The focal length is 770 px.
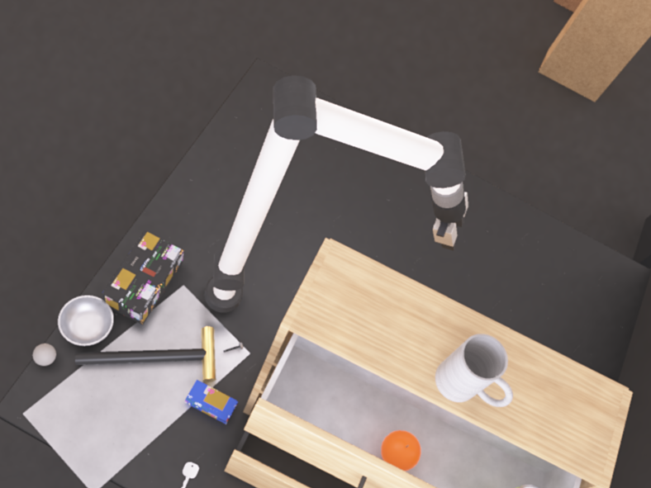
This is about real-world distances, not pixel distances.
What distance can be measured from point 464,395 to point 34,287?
5.015 feet

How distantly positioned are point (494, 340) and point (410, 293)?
17.1 centimetres

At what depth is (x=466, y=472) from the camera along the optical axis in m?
1.241

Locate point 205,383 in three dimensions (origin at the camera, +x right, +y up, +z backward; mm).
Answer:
(-245, -284, -1575)

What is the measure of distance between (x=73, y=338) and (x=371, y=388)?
0.648 metres

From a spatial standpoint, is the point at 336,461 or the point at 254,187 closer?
the point at 336,461

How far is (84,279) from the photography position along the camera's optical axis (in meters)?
2.253

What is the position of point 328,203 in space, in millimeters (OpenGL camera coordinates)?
(7, 95, -1825)

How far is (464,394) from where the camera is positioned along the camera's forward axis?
107.8cm

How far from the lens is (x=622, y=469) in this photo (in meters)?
1.529

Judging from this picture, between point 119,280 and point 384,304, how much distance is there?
25.69 inches

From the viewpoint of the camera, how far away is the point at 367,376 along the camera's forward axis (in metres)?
1.251

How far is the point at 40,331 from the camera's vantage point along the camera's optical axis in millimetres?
2161

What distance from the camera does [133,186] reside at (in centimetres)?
241.8

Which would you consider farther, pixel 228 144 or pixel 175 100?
pixel 175 100

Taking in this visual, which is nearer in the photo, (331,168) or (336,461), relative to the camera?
(336,461)

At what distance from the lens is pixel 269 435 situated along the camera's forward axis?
3.826ft
